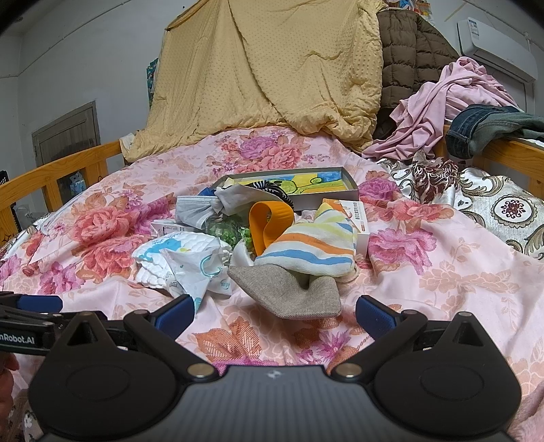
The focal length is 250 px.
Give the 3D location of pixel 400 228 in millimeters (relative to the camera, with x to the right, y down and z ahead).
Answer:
(189, -11, 352)

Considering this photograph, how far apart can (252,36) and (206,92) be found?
40.2 centimetres

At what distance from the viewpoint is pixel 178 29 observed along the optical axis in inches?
39.59

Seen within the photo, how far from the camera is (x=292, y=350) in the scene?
0.22 m

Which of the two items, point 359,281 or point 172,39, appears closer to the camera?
point 359,281

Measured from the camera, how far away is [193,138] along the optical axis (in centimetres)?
91.8

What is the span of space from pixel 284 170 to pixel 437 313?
1.896 ft

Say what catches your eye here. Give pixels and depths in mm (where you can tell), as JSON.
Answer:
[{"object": "crumpled white packet", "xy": [197, 272], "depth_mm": 249}, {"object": "shallow picture box", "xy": [306, 183], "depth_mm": 668}, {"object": "grey-beige cloth", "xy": [292, 289], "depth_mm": 244}, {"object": "orange band", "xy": [268, 221]}, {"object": "striped cloth", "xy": [316, 245], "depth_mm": 280}]

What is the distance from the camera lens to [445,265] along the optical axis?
0.894 feet

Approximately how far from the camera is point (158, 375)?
0.05m

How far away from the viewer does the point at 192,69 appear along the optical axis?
105.2 cm

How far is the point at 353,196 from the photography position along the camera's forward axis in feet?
1.54

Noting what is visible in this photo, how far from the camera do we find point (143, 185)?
563 mm

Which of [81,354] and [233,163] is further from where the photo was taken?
[233,163]

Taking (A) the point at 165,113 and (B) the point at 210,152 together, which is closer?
(B) the point at 210,152

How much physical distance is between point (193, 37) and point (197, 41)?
4.8 centimetres

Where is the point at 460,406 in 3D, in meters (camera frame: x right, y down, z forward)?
(0.040, 0.037, 0.033)

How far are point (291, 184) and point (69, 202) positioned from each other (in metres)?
0.56
